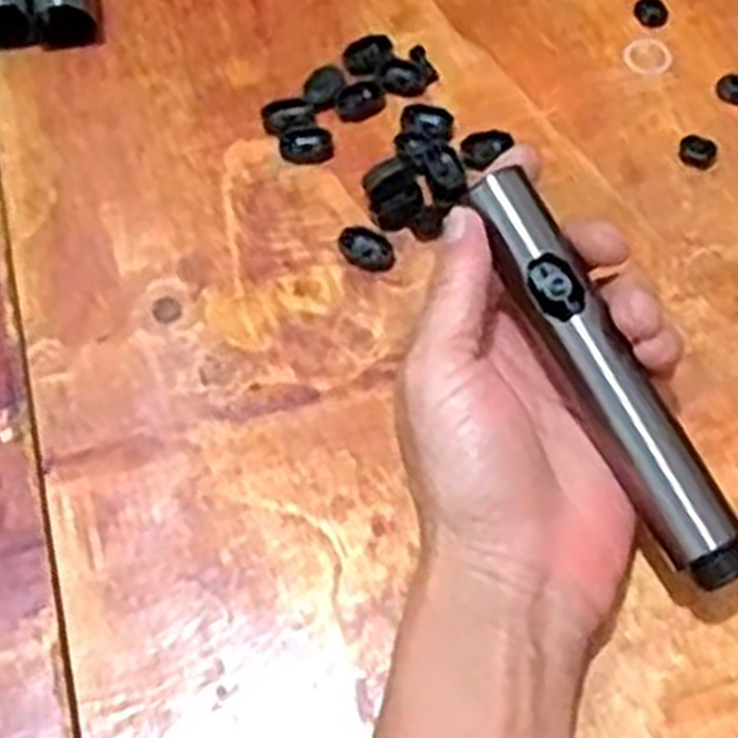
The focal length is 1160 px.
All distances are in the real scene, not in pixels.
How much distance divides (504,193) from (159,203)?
15.3 cm

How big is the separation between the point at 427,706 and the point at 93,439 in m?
0.163

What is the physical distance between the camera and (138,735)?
0.379 meters

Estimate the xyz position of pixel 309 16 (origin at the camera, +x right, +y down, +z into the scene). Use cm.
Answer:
(-2.6, -15.6, 51.1)

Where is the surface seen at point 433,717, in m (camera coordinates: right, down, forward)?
(0.019, 0.101, 0.337)

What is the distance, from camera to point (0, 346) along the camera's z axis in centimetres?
44.2

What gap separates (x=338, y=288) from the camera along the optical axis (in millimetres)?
450

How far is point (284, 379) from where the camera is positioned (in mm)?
434

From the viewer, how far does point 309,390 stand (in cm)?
43.2

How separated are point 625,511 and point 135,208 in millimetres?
229

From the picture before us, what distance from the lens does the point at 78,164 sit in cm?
48.0

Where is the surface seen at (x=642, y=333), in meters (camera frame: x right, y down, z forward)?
(0.087, -0.011, 0.369)

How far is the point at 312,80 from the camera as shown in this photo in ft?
1.603

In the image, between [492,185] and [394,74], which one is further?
[394,74]

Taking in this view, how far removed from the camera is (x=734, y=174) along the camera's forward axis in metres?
0.472

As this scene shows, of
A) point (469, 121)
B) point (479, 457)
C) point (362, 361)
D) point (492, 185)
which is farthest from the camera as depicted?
point (469, 121)

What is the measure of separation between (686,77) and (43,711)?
35.7cm

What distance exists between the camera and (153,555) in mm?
406

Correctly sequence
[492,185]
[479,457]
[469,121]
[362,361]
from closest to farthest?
[479,457] < [492,185] < [362,361] < [469,121]

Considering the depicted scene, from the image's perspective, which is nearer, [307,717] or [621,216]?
[307,717]

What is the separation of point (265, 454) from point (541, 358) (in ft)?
0.346

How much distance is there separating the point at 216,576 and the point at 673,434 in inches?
6.36
